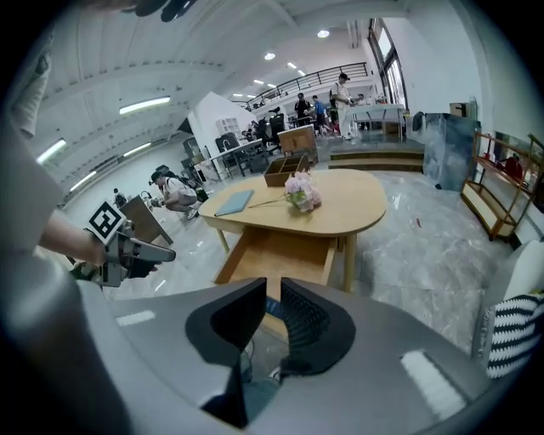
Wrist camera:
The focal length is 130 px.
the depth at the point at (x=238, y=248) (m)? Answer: 0.464 m
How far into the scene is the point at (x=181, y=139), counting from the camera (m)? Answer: 4.011 m
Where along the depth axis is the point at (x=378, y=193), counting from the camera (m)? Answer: 0.349 m
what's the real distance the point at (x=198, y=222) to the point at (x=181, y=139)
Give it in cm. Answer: 468.0 cm
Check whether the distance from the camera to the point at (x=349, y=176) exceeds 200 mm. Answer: yes
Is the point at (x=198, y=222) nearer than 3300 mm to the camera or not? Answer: yes
